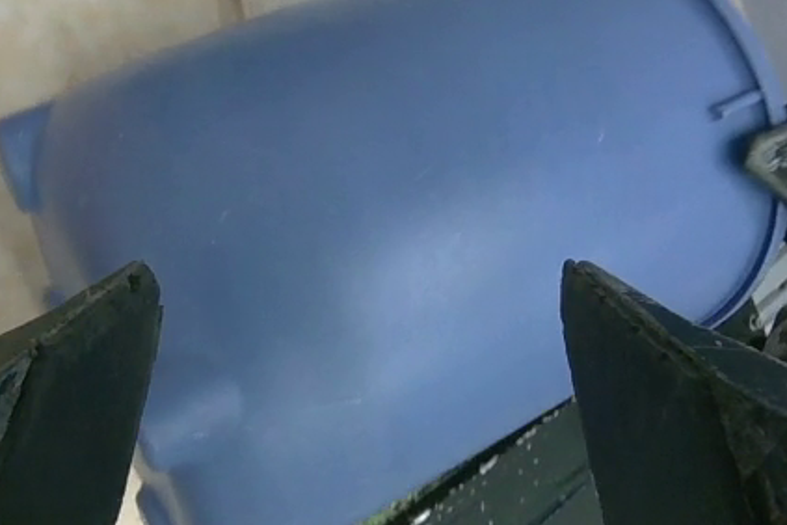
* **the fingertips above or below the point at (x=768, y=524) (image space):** above
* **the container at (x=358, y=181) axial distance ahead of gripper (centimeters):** 7.2
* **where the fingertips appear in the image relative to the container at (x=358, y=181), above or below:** below
